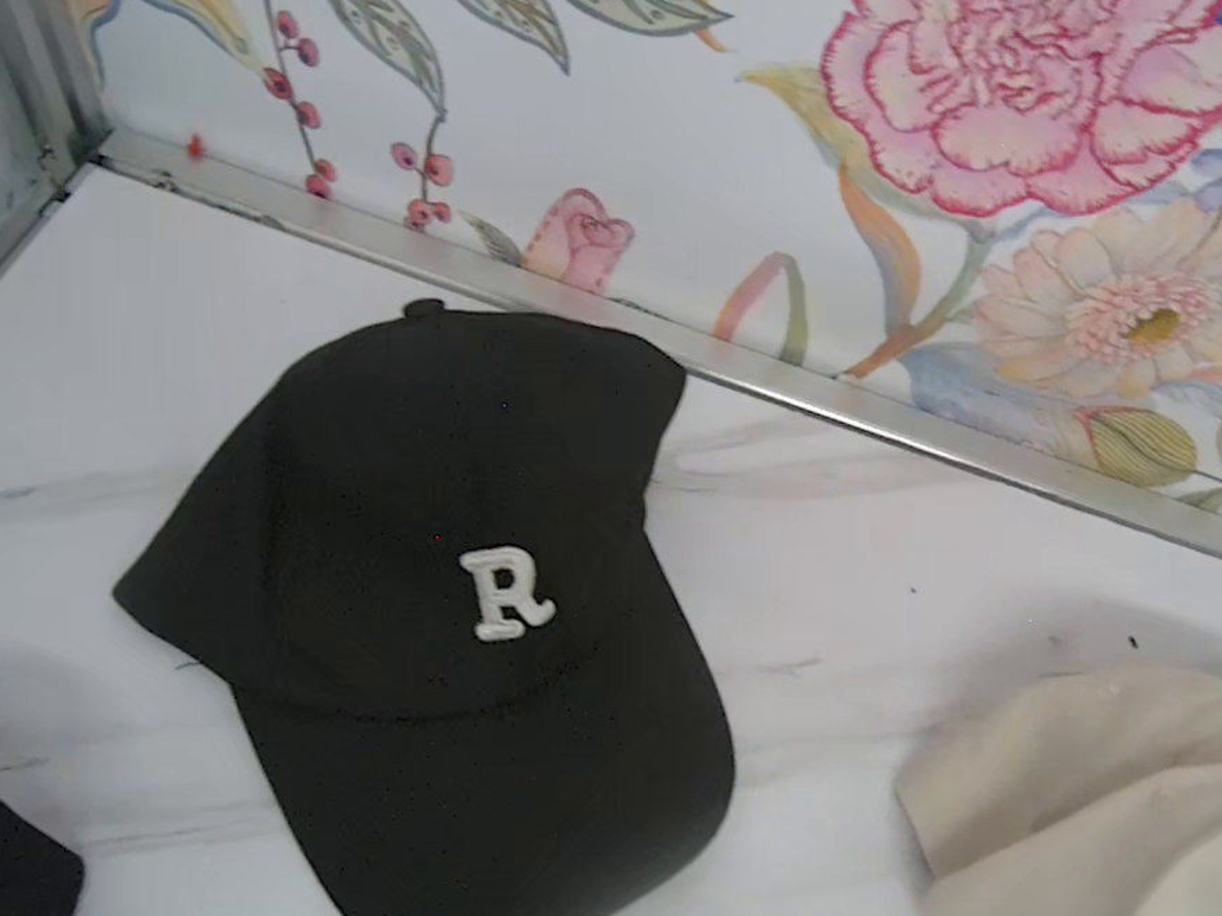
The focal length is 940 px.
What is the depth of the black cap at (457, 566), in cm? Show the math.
True size ~ 21.3 cm
Edge pixels: (306, 356), (675, 869)
Apparent size = sqrt((675 - 306)**2 + (869 - 356)**2) = 632 px
Distance from the camera = focal length * true size / apparent size = 940 * 21.3 / 632 = 31.7 cm
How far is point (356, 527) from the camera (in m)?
0.324
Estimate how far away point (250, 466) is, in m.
0.339
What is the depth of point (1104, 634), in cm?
43.6
